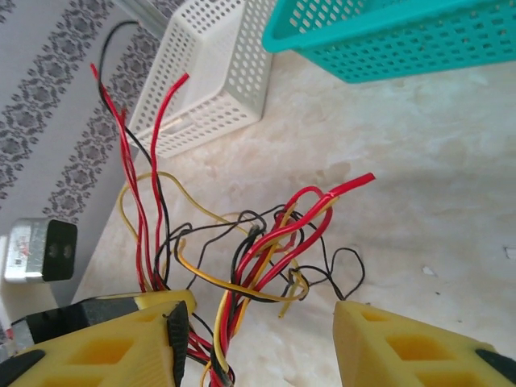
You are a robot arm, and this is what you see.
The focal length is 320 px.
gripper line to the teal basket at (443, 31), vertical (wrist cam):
up 8.1 cm
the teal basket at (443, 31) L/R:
right
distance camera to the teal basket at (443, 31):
22.4 cm
